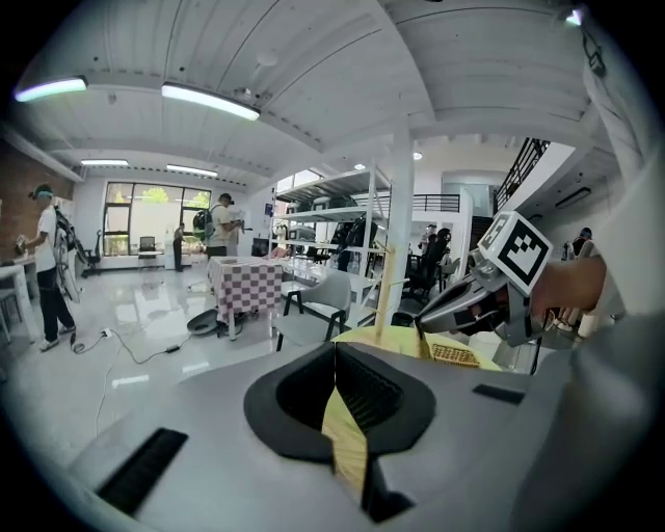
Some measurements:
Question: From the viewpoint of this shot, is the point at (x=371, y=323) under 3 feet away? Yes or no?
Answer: no

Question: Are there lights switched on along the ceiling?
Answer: Yes

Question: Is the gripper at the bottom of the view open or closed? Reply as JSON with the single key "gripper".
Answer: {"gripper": "open"}

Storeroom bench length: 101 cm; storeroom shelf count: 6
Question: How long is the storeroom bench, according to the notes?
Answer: 101 cm

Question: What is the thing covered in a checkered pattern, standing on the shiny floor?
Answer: A table with a checkered tablecloth

